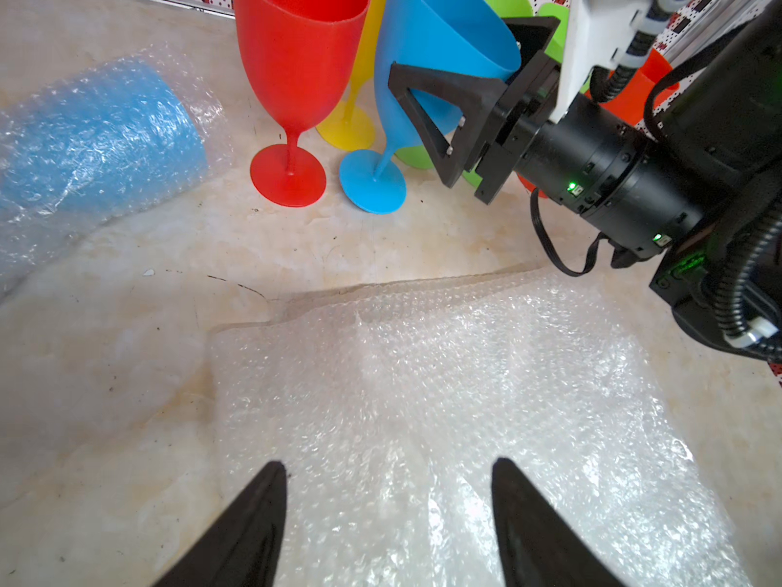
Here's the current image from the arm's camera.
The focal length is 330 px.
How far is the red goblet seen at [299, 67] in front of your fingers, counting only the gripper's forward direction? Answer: 0.181 metres
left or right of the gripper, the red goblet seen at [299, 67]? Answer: left
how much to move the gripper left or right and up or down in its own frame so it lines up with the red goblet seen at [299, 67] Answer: left 0.055 metres / up 0.112 metres
